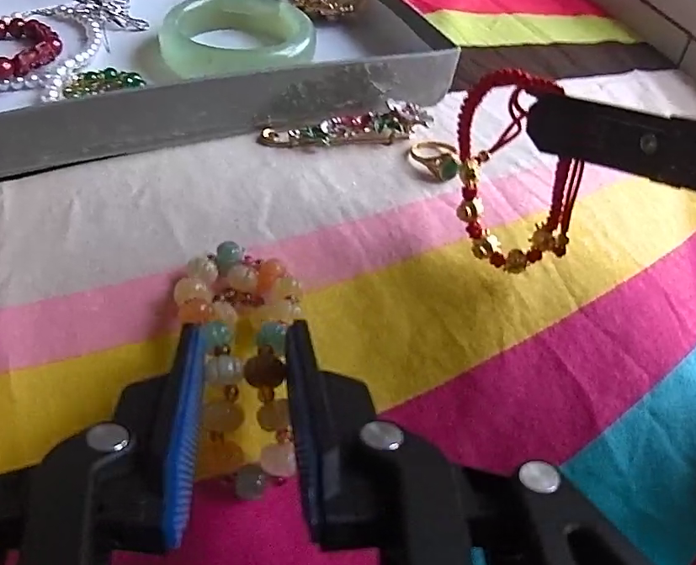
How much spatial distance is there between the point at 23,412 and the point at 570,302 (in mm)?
188

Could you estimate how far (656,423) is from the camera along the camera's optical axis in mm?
162

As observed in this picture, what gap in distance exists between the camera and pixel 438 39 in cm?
23.5

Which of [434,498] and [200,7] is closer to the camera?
[434,498]

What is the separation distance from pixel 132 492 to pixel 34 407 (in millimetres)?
75

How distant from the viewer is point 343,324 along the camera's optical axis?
163 millimetres

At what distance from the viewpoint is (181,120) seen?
0.185 m

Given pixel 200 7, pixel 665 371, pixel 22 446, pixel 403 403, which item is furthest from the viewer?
pixel 200 7

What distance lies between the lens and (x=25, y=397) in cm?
12.5

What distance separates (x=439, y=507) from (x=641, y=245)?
200 mm

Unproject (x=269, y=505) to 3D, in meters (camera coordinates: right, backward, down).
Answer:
(-0.018, -0.125, 0.058)

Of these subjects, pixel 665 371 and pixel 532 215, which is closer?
pixel 665 371

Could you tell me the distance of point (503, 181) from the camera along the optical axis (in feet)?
0.728

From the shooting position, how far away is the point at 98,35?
0.736 ft

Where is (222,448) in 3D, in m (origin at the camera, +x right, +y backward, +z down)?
(-0.030, -0.122, 0.042)

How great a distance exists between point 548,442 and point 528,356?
31 millimetres

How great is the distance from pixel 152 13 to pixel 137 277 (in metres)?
0.188

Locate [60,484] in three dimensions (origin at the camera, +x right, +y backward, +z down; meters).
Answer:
(-0.040, -0.063, 0.031)

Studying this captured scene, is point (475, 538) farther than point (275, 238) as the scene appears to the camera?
No

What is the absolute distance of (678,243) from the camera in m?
0.225

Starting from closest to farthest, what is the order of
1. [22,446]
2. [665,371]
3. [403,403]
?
[22,446] → [403,403] → [665,371]

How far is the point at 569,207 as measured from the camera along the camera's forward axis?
6.28 inches

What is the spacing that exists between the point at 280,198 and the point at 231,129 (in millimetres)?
40
